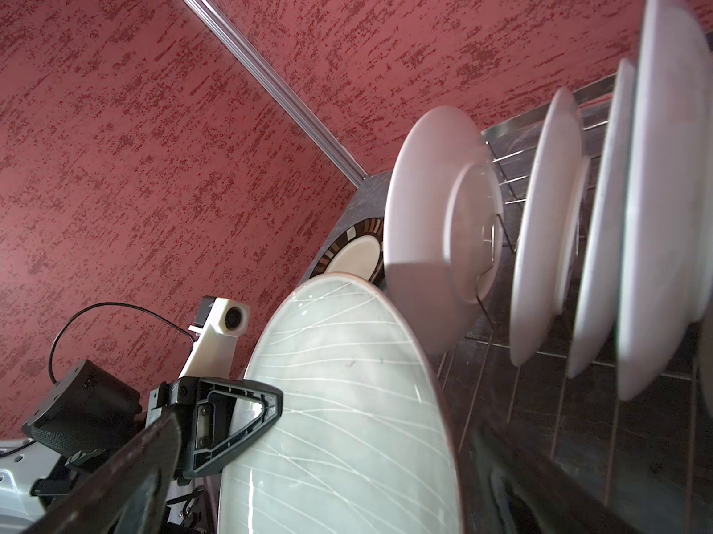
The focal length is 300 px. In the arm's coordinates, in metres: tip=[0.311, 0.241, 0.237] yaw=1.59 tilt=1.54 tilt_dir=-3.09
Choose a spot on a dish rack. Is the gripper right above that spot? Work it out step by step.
Dish rack: at (649, 455)
Where the gripper would land: (420, 495)
Offset right in the image ≈ 0.074 m
Offset up in the image ≈ 0.048 m
Image right, in the arm's axes = (cos(yaw), sin(yaw)) = (cos(1.59), sin(1.59)) = (-0.019, 1.000)
Image up, in the arm's axes = (-sin(yaw), cos(yaw)) = (-1.000, -0.019)
Move = offset right · image right + offset up · image up = 0.074 · (-0.019, 1.000) + 0.048 · (-1.000, -0.019) = (-0.049, 0.073) m
Goal = tip + move = (0.311, 0.241) + (-0.049, 0.073) = (0.262, 0.314) m
Distance to move = √((-0.049)² + 0.073²) = 0.088 m
Lined up (within 0.02 m)? 0.088 ≥ 0.02, so no
